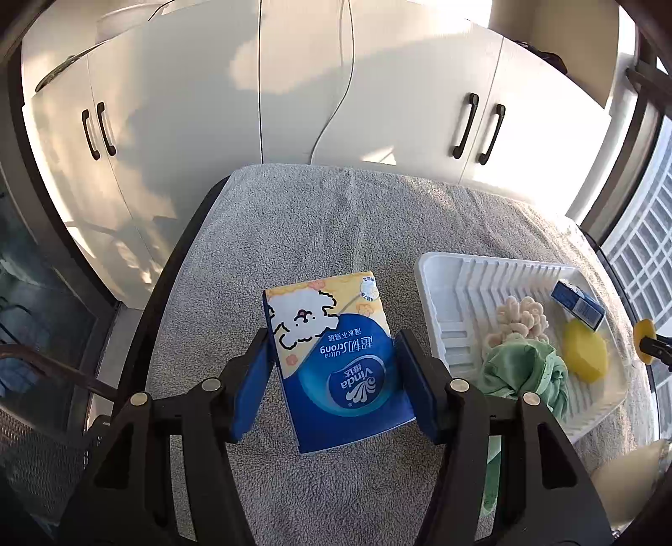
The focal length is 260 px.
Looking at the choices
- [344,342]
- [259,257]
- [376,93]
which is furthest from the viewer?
[376,93]

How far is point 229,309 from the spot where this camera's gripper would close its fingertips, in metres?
0.111

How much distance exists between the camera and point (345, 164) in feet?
1.450

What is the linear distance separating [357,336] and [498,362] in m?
0.106

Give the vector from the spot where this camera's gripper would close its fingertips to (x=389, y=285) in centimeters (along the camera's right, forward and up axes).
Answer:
(5.1, 10.0, 1.9)

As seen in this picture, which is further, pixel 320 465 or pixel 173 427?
pixel 320 465

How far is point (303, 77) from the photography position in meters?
0.320

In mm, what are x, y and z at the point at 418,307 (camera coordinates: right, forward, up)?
(74, 218, -34)

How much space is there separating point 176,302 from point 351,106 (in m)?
0.371

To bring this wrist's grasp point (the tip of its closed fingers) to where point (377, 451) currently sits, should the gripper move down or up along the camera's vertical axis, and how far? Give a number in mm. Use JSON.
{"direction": "down", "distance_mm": 86}

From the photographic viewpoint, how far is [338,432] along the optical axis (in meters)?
0.089

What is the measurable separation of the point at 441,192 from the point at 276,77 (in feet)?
1.025

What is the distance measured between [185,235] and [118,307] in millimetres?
1049

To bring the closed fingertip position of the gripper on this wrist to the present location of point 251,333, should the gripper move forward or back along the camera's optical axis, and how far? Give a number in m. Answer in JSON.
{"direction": "forward", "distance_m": 0.058}

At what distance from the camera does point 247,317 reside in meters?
0.197

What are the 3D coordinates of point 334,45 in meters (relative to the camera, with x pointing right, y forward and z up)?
(0.001, 0.277, 0.329)

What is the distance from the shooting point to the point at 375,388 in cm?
9.8

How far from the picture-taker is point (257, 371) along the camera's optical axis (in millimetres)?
90

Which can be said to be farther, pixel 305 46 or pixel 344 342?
pixel 305 46

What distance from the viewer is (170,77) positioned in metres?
0.285

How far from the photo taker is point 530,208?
373 mm

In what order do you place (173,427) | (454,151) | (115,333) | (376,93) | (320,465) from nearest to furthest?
(173,427)
(320,465)
(376,93)
(454,151)
(115,333)

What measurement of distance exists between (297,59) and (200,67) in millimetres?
162

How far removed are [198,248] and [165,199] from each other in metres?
0.369

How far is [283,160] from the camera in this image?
17.16 inches

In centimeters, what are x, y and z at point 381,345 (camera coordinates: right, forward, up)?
(2.0, 10.5, -3.3)

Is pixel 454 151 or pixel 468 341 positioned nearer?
pixel 468 341
